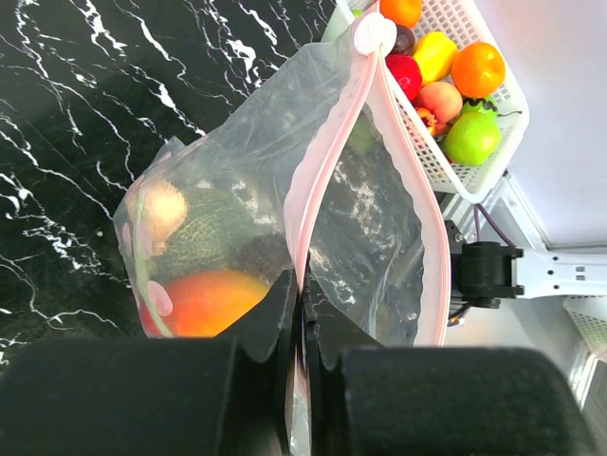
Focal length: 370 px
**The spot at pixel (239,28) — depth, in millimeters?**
It's roughly 477 mm from the lens.

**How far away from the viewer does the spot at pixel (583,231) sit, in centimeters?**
Depth: 74.1 cm.

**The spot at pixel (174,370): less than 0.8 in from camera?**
no

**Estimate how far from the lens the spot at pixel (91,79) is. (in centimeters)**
About 38.3 cm.

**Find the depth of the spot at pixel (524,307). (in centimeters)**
Looks like 73.2 cm.

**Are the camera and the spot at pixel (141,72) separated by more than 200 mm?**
yes

